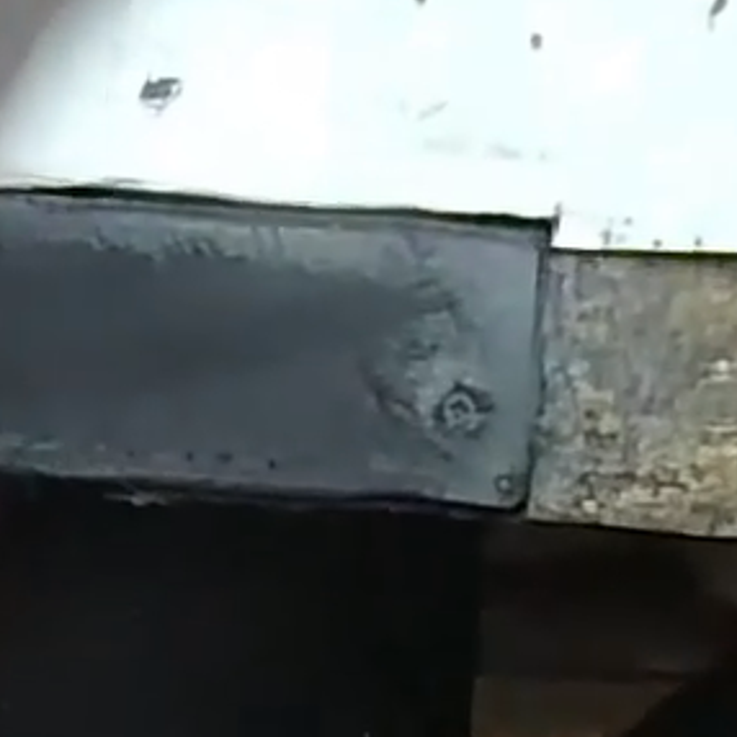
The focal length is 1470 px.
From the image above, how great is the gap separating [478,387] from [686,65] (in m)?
0.081

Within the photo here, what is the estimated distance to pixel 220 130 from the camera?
310 millimetres

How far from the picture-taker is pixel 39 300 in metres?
0.299

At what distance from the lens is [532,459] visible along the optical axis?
1.017 ft

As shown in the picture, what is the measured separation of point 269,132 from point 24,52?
56mm

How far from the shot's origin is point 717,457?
1.026 feet

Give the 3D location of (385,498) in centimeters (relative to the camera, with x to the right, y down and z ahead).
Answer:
(0.3, 2.6, 30.1)

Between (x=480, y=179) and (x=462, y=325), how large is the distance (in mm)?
34

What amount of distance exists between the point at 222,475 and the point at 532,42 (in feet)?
0.370

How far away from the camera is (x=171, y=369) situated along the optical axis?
299 mm

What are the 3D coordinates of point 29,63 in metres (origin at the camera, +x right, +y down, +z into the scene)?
(-0.073, -0.066, 0.312)

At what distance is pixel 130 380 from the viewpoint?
0.979ft

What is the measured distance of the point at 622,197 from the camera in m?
0.312

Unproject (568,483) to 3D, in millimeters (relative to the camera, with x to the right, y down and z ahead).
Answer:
(41, 24, 311)

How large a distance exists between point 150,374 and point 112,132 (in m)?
0.053

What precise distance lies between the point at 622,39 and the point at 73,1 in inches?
4.63

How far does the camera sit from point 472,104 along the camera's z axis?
31.7 centimetres

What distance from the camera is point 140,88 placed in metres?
0.312
